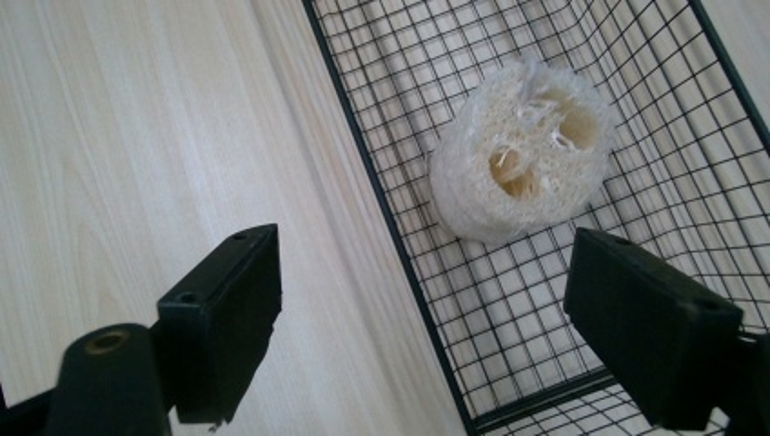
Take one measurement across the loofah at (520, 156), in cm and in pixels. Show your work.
Actual size: about 6.0 cm
Endpoints: (461, 107), (582, 209)
Size in the image = sqrt((582 - 461)^2 + (209 - 107)^2) = 158 px
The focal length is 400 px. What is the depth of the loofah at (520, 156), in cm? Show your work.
Distance from the camera = focal length * actual size / size in the image = 400 * 6.0 / 158 = 15.2 cm
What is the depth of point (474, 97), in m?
0.145
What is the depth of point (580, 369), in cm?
21.5
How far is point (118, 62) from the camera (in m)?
0.247
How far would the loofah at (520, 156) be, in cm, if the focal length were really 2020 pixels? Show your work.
Distance from the camera = focal length * actual size / size in the image = 2020 * 6.0 / 158 = 76.7 cm
